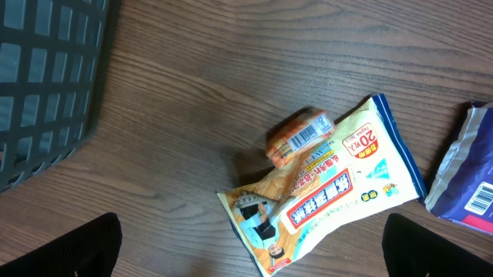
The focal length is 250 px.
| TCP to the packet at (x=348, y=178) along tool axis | 6 inches |
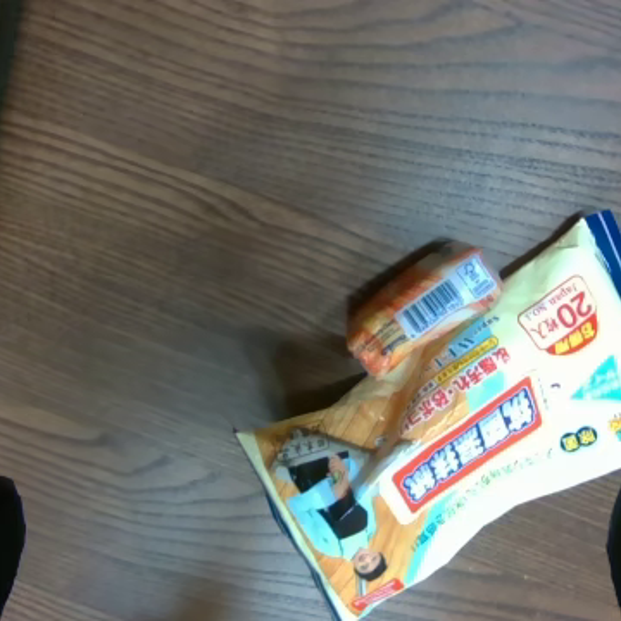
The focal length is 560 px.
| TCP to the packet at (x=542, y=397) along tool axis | 6 inches |
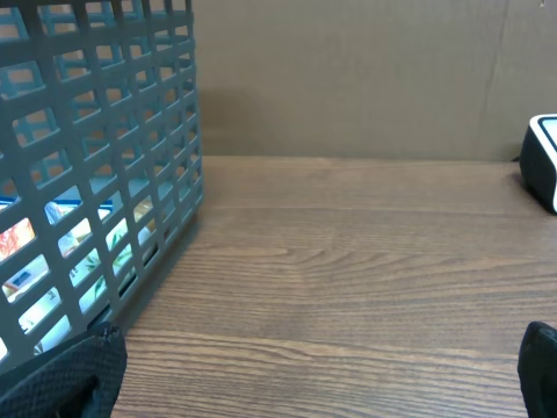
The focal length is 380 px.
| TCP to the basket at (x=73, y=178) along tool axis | 5 inches |
